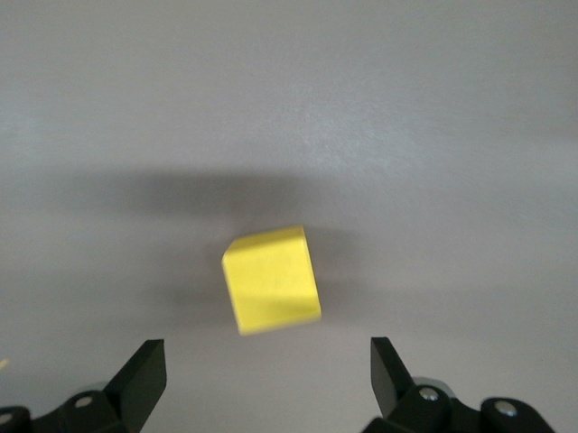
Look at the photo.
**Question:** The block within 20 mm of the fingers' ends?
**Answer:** No.

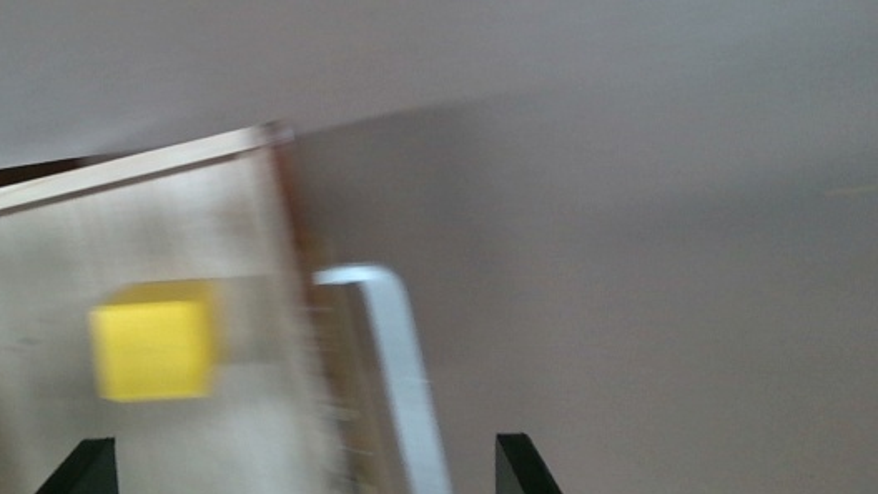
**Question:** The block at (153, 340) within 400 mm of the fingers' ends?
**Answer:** Yes.

